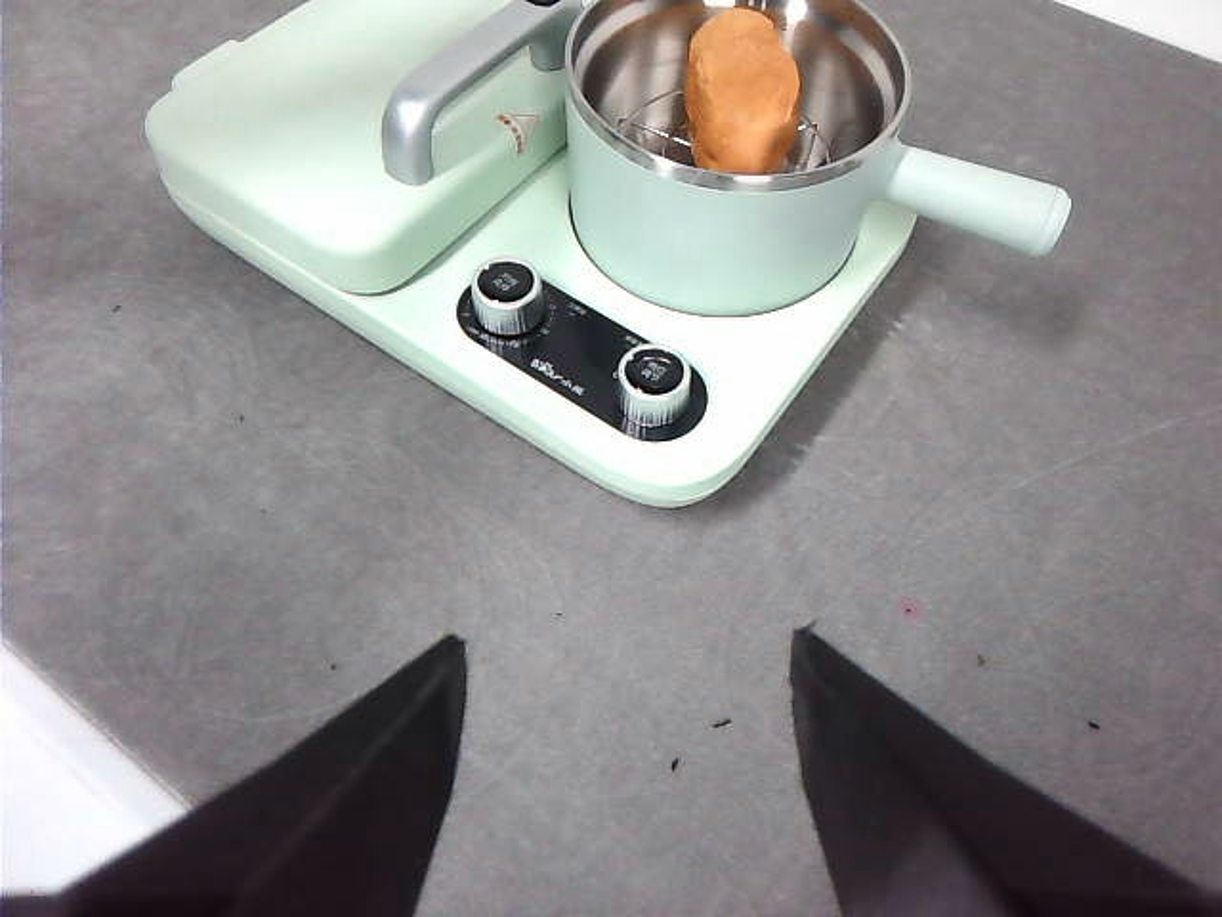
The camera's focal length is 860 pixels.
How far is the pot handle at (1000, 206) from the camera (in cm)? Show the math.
Real size ~ 7.6 cm
Edge pixels: (895, 171), (1061, 227)
Size in the image = sqrt((1061 - 895)**2 + (227 - 171)**2) = 175 px
Depth = focal length * real size / size in the image = 860 * 7.6 / 175 = 37.3 cm
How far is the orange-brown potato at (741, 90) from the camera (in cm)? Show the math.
Real size ~ 5.3 cm
Edge pixels: (684, 90), (799, 90)
Size in the image = 799 - 684 = 115 px
Depth = focal length * real size / size in the image = 860 * 5.3 / 115 = 39.6 cm
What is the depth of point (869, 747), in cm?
9.0
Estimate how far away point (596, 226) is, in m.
0.41
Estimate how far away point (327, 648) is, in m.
0.39
